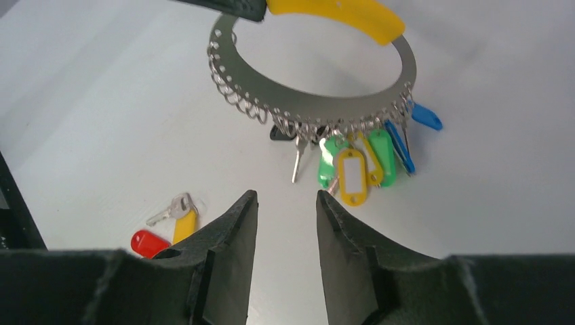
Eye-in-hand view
- With respect to the yellow curved grip @ (364, 13), is the red-tagged key @ (148, 244) on the right or the left as seen in the photo?
- left
- For reaching the red-tagged key @ (148, 244), does the yellow curved grip @ (364, 13) go up or down in the picture?
- down
- Tell me whether the yellow curved grip @ (364, 13) has to head closer to the camera or farther from the camera to reach the red-tagged key @ (148, 244).
- farther
